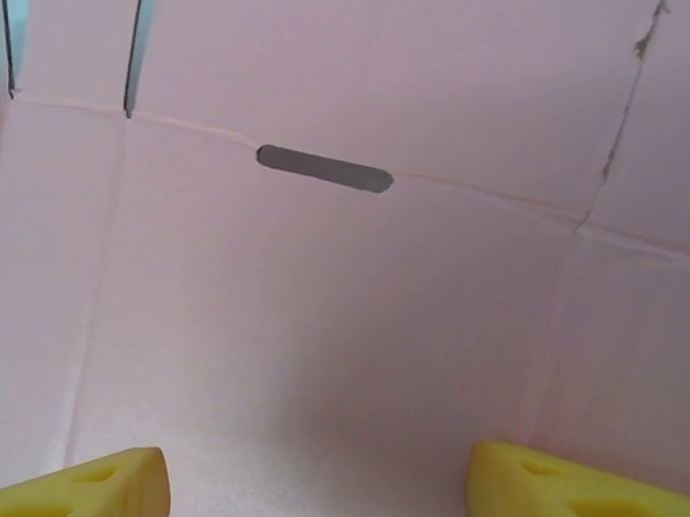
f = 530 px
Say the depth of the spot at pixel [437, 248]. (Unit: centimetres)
10.4
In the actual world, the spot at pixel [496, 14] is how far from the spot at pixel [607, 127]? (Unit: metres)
0.028
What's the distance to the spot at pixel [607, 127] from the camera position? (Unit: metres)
0.094
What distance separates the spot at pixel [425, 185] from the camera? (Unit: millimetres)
104
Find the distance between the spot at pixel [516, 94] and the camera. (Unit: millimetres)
98
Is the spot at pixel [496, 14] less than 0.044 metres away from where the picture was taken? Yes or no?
No
